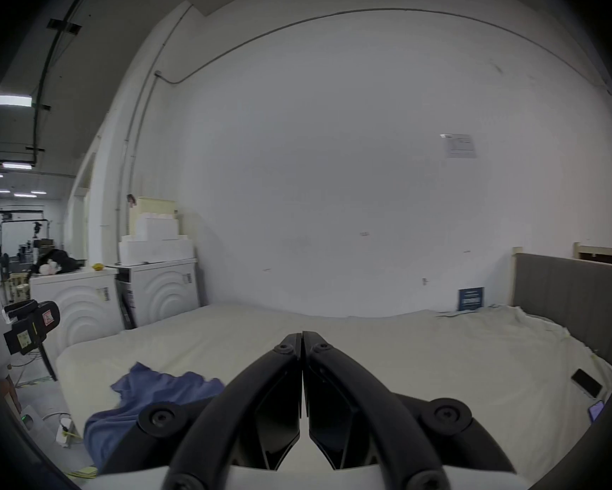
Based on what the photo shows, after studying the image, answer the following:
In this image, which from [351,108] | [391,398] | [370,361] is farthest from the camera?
[351,108]

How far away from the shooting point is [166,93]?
5.545 ft

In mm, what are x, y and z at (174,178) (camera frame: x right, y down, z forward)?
(-1329, -673, 1682)

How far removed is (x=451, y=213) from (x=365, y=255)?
22.30 inches

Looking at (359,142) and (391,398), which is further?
(359,142)

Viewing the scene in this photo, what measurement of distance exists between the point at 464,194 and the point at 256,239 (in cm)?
134.8

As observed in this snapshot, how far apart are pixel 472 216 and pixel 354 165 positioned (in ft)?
2.495

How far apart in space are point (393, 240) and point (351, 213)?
0.283 meters

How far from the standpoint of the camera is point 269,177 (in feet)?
4.245

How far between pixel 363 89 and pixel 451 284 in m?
1.342

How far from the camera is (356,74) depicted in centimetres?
105.5

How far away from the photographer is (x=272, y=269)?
130.2 centimetres

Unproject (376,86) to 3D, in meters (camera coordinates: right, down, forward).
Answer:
(0.472, -1.063, 1.020)

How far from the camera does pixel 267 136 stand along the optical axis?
129.2 cm

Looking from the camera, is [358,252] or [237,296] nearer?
[358,252]

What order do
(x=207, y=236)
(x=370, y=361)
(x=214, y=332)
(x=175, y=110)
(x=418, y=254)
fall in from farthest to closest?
1. (x=175, y=110)
2. (x=207, y=236)
3. (x=418, y=254)
4. (x=214, y=332)
5. (x=370, y=361)

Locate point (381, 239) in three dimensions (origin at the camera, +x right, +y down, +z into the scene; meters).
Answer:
(0.421, -0.031, 1.073)

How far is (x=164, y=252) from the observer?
1.179 meters

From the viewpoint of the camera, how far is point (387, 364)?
0.552 metres

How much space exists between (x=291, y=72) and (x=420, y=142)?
1.128m

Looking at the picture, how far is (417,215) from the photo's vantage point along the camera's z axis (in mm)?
1001

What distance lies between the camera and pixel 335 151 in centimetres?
114.1

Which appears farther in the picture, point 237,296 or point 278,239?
point 237,296
